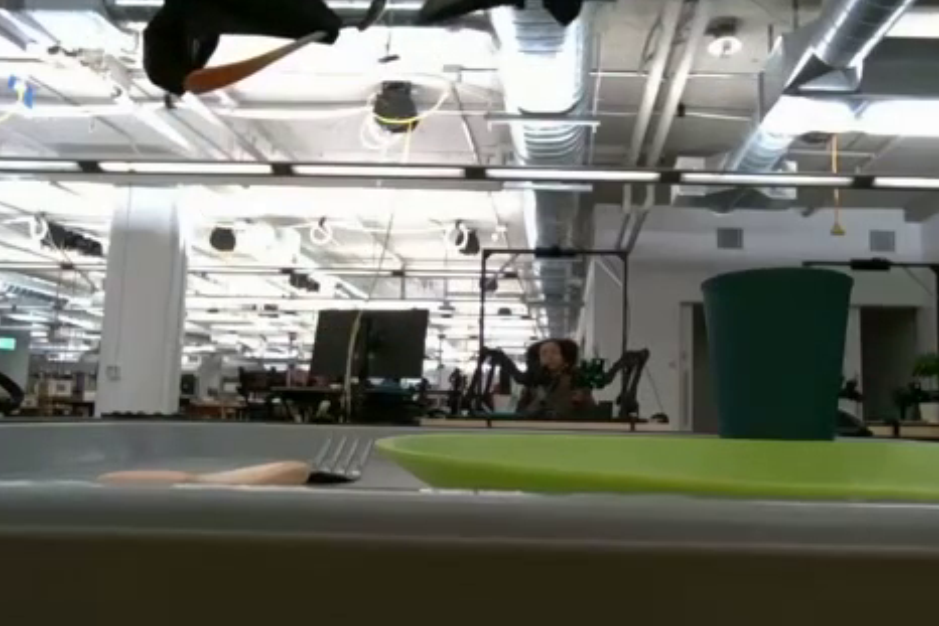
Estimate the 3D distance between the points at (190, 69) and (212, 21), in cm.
7.5
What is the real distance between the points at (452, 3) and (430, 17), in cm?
2.3
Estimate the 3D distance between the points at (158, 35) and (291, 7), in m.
0.094
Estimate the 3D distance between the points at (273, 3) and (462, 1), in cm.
12.4
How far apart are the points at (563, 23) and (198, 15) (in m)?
0.225
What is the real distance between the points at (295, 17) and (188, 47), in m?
0.099
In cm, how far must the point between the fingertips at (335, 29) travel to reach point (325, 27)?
0.9
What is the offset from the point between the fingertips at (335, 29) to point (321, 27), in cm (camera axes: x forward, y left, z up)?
-0.8, 0.6, -0.3
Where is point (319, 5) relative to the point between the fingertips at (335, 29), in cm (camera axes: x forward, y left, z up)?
-1.0, 0.6, 1.0
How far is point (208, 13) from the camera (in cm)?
37.1
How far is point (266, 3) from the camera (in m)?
0.370
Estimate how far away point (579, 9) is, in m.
0.445
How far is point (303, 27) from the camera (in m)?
0.388
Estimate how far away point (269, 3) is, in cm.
37.0
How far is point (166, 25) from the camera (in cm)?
40.4
